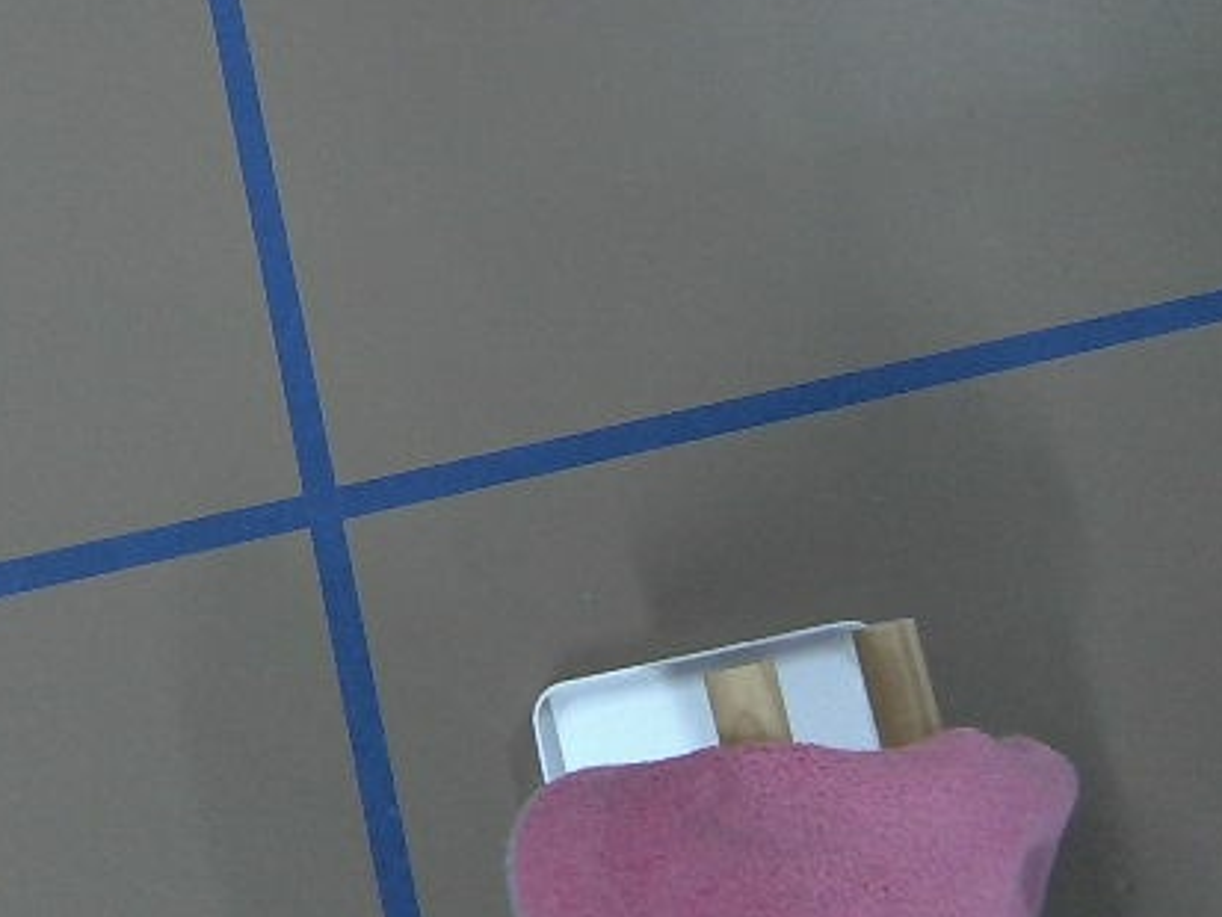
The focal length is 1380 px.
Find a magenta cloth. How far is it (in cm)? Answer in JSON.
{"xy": [776, 853], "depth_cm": 26.5}
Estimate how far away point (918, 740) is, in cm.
30.4
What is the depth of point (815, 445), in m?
0.433
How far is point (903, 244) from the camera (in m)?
0.453
